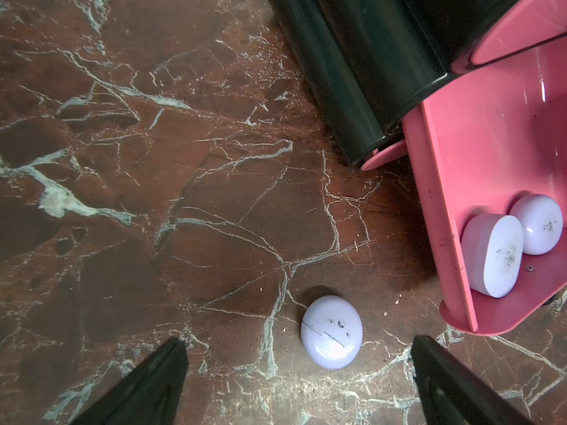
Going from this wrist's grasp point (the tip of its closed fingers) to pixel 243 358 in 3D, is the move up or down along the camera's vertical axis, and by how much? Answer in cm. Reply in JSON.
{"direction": "down", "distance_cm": 5.6}

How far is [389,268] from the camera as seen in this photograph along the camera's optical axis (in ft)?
0.71

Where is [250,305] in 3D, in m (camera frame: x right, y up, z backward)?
(-0.026, -0.071, -0.195)

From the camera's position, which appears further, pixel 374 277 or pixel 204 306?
pixel 374 277

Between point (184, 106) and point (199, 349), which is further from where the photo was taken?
point (184, 106)

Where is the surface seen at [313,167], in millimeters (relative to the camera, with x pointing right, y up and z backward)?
(30, 41, -228)

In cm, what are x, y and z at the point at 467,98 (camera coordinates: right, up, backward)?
(14.5, 8.3, -17.7)

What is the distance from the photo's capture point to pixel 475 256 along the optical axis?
0.17 metres

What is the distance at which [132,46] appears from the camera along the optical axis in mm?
230

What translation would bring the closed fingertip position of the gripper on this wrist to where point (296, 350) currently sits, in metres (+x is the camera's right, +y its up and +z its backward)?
(0.005, -0.054, -0.097)

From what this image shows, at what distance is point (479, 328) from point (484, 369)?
3.72 inches

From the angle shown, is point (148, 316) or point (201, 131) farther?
point (201, 131)

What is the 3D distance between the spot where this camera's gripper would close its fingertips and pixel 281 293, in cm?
10.6

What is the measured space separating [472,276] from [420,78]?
0.468 feet

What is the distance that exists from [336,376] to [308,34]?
0.26m

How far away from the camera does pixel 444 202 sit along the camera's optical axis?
141mm

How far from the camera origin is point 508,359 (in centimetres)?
21.3

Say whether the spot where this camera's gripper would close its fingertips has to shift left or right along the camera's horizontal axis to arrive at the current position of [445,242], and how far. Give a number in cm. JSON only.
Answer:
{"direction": "right", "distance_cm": 10.3}

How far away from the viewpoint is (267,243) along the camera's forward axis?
208 millimetres

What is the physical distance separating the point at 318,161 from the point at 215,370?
7.29 inches

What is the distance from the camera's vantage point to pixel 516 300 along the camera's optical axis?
165 millimetres

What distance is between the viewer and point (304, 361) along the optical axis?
0.628ft

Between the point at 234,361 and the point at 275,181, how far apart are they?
0.465ft

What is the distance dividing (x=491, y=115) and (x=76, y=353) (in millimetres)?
358

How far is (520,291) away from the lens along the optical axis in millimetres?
170
